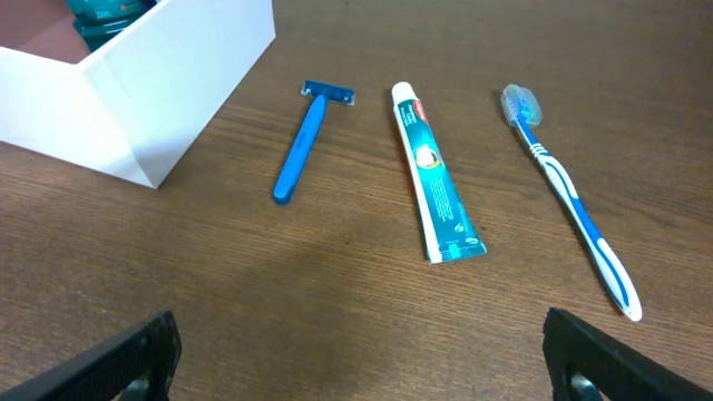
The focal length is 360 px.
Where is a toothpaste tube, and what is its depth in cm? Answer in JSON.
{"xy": [453, 244], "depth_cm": 21.6}
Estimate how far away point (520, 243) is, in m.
0.229
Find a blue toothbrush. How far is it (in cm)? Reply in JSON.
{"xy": [520, 107], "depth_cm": 28.5}
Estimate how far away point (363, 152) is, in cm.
26.6
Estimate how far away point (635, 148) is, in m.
0.286
